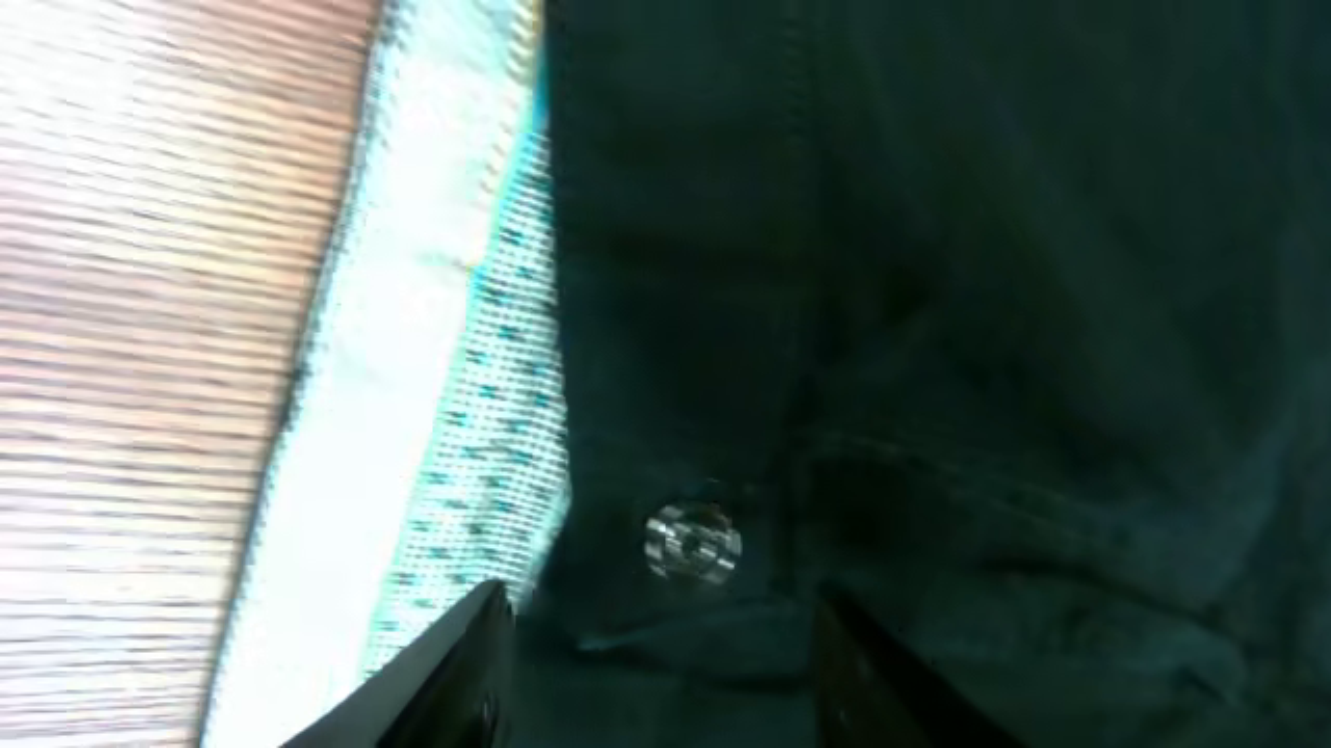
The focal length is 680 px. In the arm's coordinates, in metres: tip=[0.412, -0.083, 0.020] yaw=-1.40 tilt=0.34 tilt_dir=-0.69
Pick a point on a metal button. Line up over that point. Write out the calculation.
Metal button: pixel (695, 547)
Spot straight below the gripper: (621, 526)
Error right in the picture ≈ 0.014 m
Error up in the picture ≈ -0.006 m
Picture right, in the arm's axes = (cos(yaw), sin(yaw)) = (cos(-1.40), sin(-1.40)) = (0.170, -0.985)
Picture up, in the arm's axes = (-sin(yaw), cos(yaw)) = (0.985, 0.170)
Move = error right × picture right + error up × picture up = 0.014 × (0.170, -0.985) + (-0.006) × (0.985, 0.170) = (-0.004, -0.015) m
New position = tip + move = (0.412, -0.083) + (-0.004, -0.015) = (0.408, -0.098) m
Length of the move = √((-0.004)² + (-0.015)²) = 0.016 m
Lined up before moving (within 0.02 m)? 0.016 < 0.02, so yes
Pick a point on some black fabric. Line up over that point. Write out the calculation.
Black fabric: pixel (945, 217)
Spot straight below the gripper: (621, 526)
Error right in the picture ≈ 0.062 m
Error up in the picture ≈ 0.054 m
Picture right, in the arm's axes = (cos(yaw), sin(yaw)) = (cos(-1.40), sin(-1.40)) = (0.170, -0.985)
Picture up, in the arm's axes = (-sin(yaw), cos(yaw)) = (0.985, 0.170)
Move = error right × picture right + error up × picture up = 0.062 × (0.170, -0.985) + 0.054 × (0.985, 0.170) = (0.064, -0.052) m
New position = tip + move = (0.412, -0.083) + (0.064, -0.052) = (0.476, -0.135) m
Length of the move = √(0.064² + (-0.052)²) = 0.082 m
Lined up before moving (within 0.02 m)? 0.082 ≥ 0.02, so no
